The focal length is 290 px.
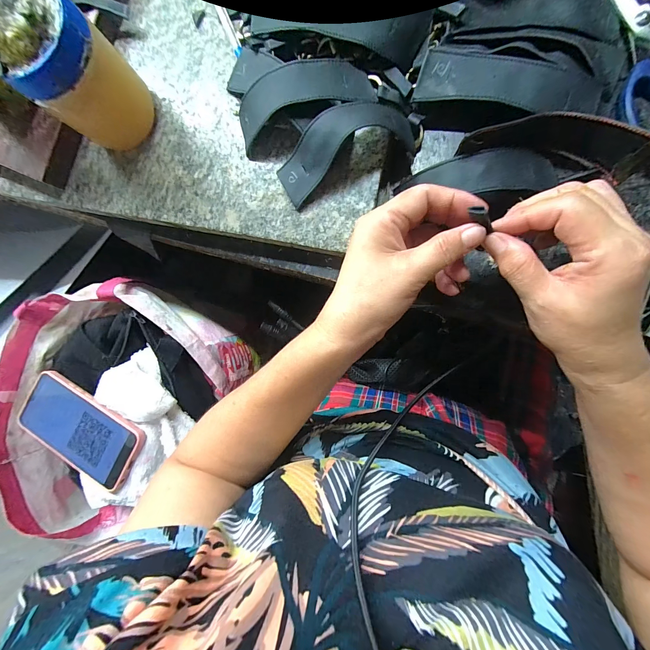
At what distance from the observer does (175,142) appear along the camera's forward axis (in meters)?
0.280

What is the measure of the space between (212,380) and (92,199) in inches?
9.11

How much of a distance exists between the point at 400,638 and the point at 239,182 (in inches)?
13.19

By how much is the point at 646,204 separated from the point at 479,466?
25.4 cm

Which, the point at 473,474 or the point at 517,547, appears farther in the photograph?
the point at 473,474

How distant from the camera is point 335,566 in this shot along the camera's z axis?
6.84 inches

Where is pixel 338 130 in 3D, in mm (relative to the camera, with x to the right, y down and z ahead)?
(10, -147, 222)

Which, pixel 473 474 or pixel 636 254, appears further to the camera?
pixel 473 474

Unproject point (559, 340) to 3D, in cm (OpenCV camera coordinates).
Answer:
(14.7, 1.0, 18.3)

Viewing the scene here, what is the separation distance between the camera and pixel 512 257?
0.183m

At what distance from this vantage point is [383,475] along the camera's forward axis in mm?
242

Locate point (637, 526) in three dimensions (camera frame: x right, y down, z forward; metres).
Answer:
(0.226, 0.146, 0.212)

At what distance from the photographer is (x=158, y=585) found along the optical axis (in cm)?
16.0

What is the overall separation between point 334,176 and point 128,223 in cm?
22.3

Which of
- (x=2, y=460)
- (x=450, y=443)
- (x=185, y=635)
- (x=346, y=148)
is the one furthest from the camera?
(x=2, y=460)

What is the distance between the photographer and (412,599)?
162 mm

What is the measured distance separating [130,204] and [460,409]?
1.386 feet

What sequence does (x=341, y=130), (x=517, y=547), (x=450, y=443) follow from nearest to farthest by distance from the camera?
1. (x=517, y=547)
2. (x=341, y=130)
3. (x=450, y=443)

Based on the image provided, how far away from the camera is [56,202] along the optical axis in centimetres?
30.8

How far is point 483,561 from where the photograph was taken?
178 mm

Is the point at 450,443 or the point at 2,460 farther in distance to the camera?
the point at 2,460

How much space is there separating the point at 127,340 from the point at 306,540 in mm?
312

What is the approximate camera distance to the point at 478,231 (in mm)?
185
